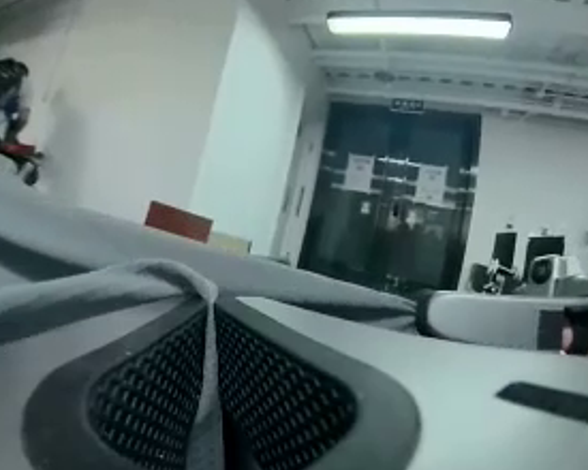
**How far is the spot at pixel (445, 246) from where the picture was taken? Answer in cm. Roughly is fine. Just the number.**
389

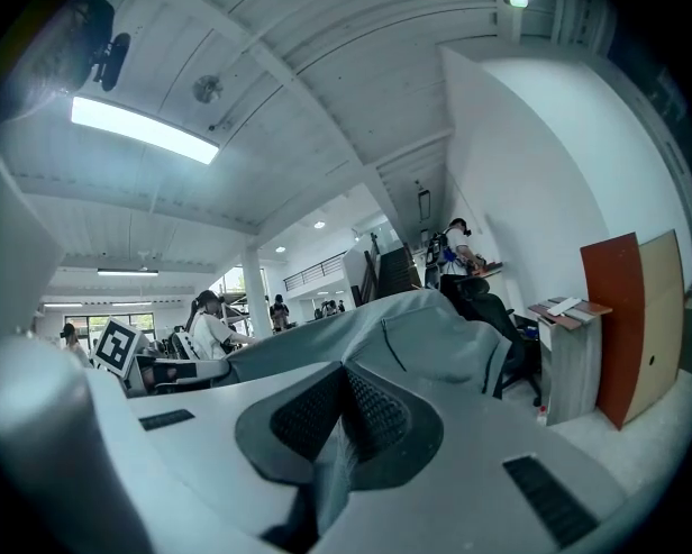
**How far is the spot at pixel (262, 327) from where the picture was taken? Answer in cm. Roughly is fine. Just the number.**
266

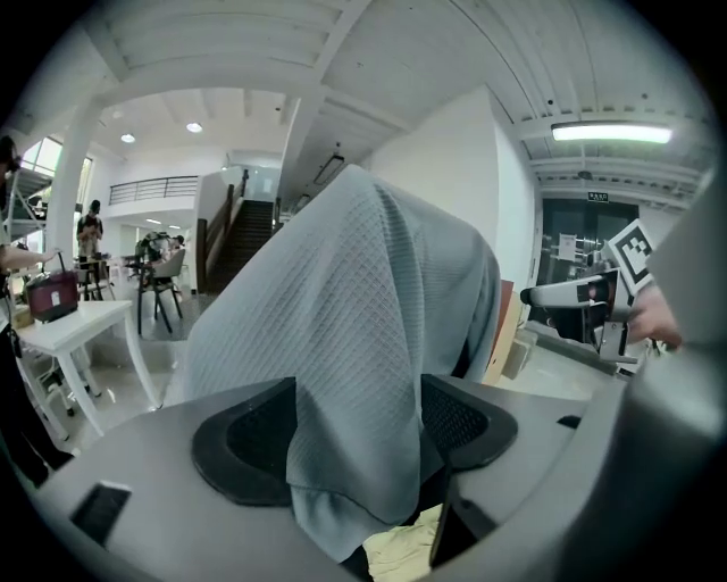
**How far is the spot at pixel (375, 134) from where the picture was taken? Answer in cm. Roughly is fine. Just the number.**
197

